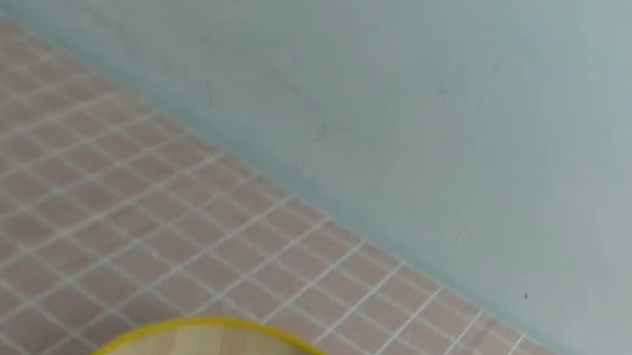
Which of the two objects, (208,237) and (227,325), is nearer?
(227,325)

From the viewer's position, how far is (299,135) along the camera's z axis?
890 millimetres

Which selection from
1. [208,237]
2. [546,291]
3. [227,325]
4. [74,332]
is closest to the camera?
[227,325]

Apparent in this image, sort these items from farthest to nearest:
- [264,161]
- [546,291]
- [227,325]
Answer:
[264,161] → [546,291] → [227,325]

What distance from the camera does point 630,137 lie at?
67.2 cm

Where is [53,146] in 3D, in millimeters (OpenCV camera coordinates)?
(-272, -31, 913)

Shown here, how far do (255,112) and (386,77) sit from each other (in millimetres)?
178

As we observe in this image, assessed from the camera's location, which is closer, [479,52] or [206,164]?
[479,52]

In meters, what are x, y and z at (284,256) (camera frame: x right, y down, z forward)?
(-0.031, 0.079, 0.839)

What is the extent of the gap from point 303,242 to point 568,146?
295mm

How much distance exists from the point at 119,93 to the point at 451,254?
0.454 metres

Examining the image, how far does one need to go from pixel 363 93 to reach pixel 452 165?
0.371 feet

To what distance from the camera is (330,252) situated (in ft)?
2.823

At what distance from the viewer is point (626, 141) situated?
67.6 cm

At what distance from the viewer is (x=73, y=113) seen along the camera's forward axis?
974 mm

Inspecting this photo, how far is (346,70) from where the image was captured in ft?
2.700

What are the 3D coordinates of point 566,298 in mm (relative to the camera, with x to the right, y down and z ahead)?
(237, 114, 767)

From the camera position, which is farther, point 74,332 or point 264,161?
point 264,161

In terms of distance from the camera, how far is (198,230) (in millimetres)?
848

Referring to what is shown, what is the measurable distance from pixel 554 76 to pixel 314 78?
255mm

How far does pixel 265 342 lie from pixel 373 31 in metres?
0.311

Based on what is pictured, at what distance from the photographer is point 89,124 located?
3.157 feet

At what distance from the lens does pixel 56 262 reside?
765 millimetres
